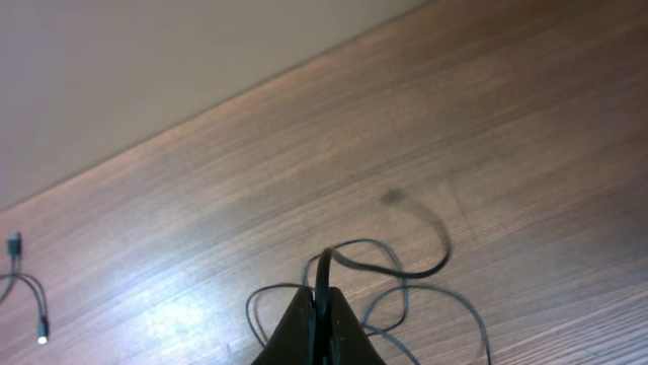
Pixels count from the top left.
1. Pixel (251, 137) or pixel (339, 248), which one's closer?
pixel (339, 248)
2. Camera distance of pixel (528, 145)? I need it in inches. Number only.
18.1
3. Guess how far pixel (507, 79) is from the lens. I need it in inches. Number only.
19.3
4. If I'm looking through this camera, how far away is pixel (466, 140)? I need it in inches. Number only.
18.8
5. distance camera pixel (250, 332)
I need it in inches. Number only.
18.0
